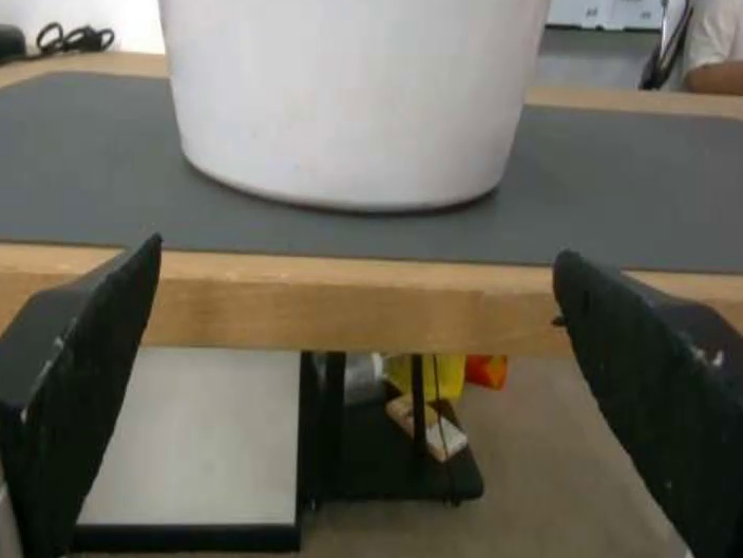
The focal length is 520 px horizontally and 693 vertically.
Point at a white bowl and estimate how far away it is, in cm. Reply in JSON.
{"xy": [354, 44], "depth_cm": 21.3}
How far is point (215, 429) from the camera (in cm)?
102.4
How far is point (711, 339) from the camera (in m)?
0.089
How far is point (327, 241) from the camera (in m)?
0.223
